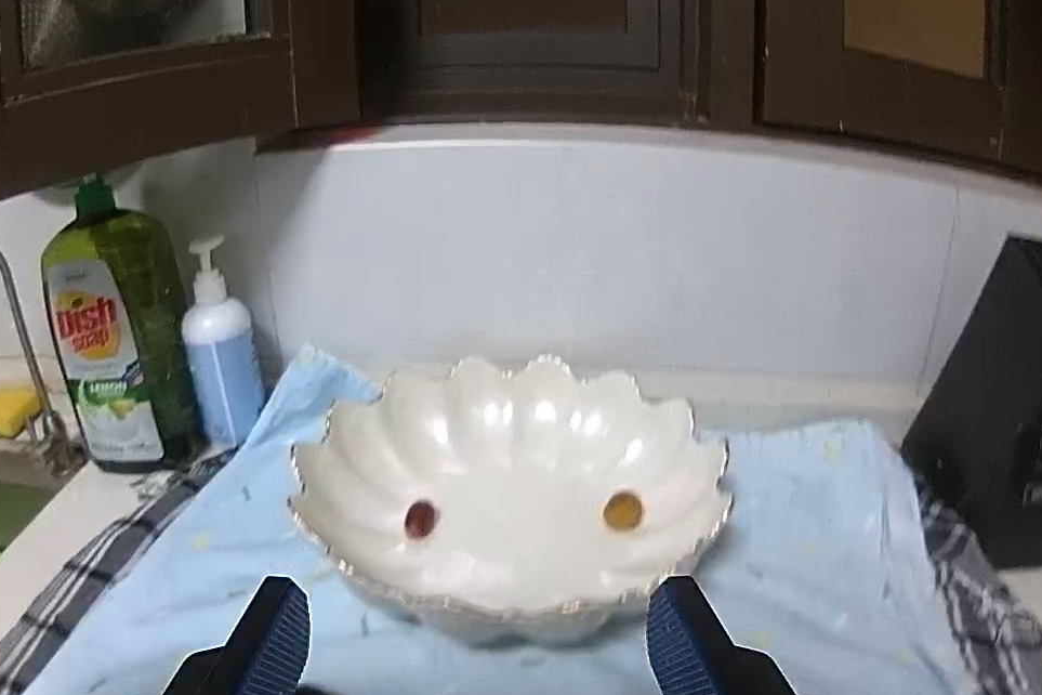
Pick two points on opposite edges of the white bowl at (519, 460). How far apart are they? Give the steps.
Real size: about 26.6 cm
Opposite edges: (290, 500), (730, 500)
Size in the image = 730 - 290 = 440 px
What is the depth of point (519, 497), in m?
0.48
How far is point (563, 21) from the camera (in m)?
0.55
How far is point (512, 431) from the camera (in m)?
0.53
